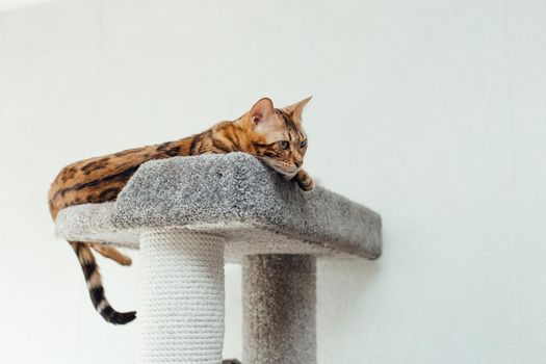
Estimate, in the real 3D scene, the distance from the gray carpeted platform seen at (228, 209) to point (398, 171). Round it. Around 0.6 m.
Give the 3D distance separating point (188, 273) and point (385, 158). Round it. Roughly 0.6 m.
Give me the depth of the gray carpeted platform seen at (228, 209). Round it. Roughly 1.4 m.
